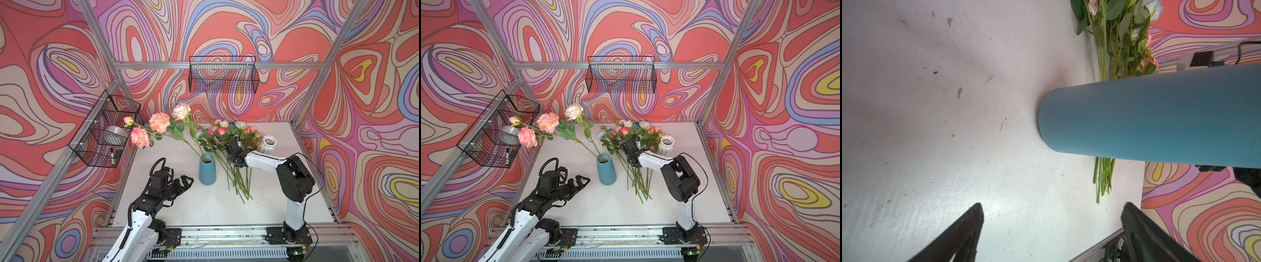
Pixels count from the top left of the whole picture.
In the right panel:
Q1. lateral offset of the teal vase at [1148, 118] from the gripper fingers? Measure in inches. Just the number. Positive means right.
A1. 3.2

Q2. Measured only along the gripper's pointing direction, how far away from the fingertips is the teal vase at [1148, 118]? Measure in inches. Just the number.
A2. 2.1

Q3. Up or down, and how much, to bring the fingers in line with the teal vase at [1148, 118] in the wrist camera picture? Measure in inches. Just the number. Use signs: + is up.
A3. 1.5

